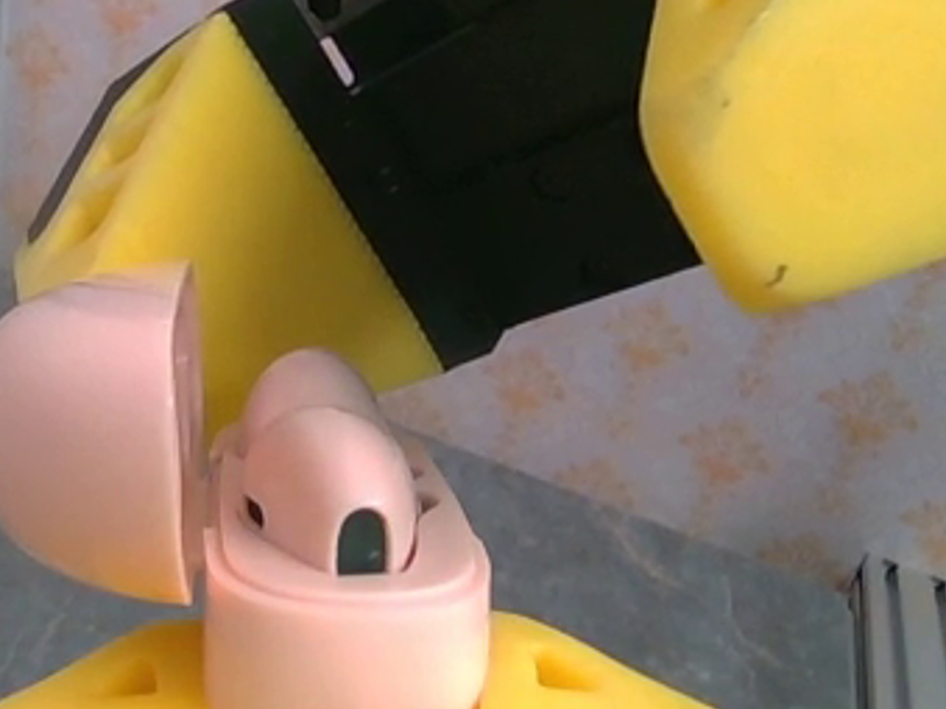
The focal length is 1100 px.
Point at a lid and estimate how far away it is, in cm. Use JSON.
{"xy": [87, 461], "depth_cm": 7.1}
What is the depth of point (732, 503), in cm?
73.7
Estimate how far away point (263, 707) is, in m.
0.070
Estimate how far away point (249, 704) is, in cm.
7.0
